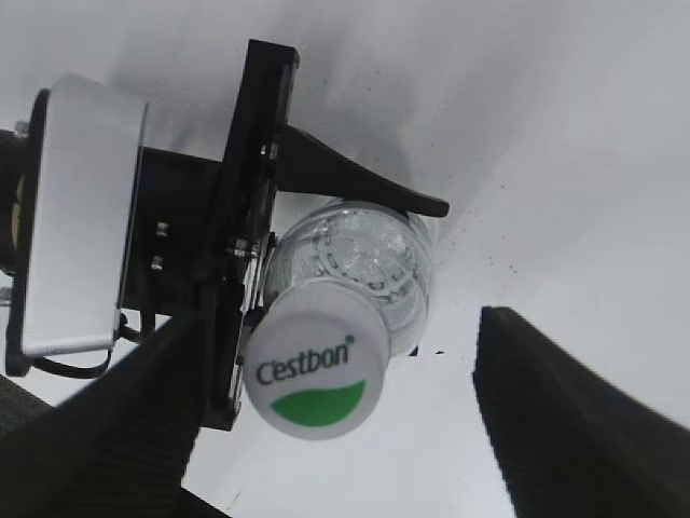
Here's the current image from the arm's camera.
Input: Looking at this photo, what's the depth of the cap at (318,372)?
Output: 4.5 inches
Input: what is distance of the spot at (444,190) to the camera
Output: 10.8 inches
Input: Is the separation between the spot at (401,234) and the camera under 10 inches? Reply YES or NO.
Output: YES
Input: In this picture, how far from the camera is the spot at (167,469)?
Output: 3.9 inches
Input: What distance is there between the cap at (318,372) and the spot at (401,234)?
Output: 3.0 inches
Input: How much distance separates the camera from the spot at (229,71)?
Output: 11.0 inches
Input: Estimate the true distance between the spot at (507,383) and the spot at (444,190).
Output: 7.1 inches
